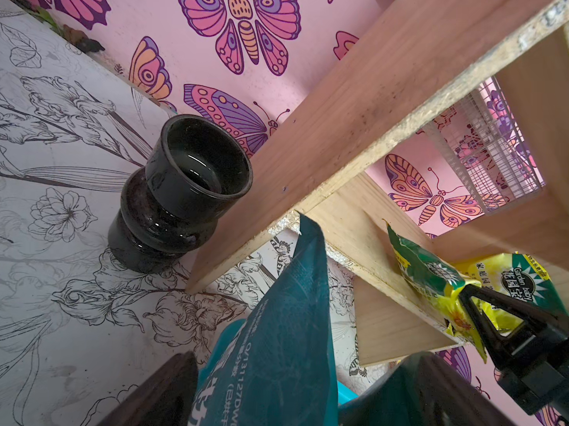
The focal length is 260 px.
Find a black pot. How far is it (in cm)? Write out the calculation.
Position in the image: (194, 161)
Endpoints: (132, 269), (223, 130)
Size in the image = √((223 - 132)² + (269 - 130)²) = 166 px
Physical size ≈ 18.9 cm
Distance from the camera = focal length × physical size / size in the image = 260 × 18.9 / 166 = 29.6 cm
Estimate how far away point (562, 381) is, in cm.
20.5
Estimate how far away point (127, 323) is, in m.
0.293
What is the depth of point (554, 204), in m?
0.409
